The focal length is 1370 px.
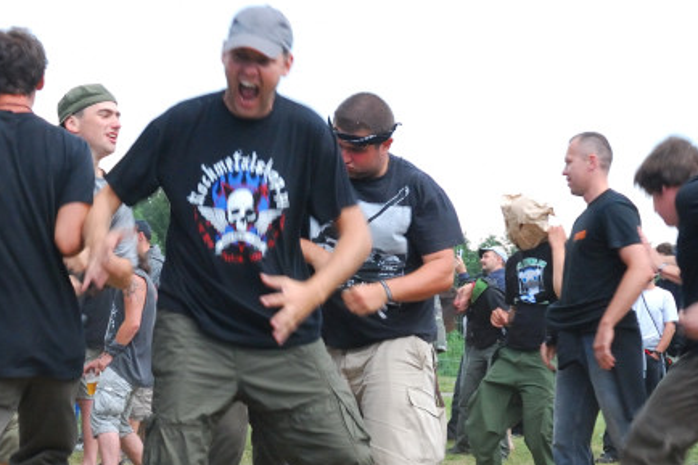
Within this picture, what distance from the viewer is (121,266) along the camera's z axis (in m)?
4.67

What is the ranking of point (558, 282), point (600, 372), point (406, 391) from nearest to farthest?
point (406, 391), point (600, 372), point (558, 282)

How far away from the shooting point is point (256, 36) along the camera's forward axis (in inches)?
180

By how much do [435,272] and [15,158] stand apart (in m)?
1.68

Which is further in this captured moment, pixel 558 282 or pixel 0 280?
pixel 558 282

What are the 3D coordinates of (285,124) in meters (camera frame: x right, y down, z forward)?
(-0.22, -0.37, 4.72)

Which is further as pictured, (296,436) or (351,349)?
(351,349)

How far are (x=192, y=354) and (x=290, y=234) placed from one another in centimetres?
53

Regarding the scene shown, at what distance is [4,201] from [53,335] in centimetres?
49

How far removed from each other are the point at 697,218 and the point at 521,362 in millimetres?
3295

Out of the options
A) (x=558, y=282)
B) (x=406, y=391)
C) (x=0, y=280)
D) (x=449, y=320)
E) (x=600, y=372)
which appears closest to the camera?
(x=0, y=280)

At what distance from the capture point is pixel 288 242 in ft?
15.4

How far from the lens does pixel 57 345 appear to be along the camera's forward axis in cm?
475

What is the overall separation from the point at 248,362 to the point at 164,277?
44cm

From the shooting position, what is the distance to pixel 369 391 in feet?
18.7

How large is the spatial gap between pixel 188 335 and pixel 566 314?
3.16m

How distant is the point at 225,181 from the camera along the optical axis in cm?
463

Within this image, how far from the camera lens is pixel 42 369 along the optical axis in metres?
4.70

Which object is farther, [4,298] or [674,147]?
[674,147]

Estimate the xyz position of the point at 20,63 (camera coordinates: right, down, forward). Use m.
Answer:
(-1.18, -0.60, 5.00)

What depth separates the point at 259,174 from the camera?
4640 millimetres

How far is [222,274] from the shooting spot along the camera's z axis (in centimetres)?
463

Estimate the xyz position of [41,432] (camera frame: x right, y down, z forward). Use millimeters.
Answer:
(-1107, 718, 4928)
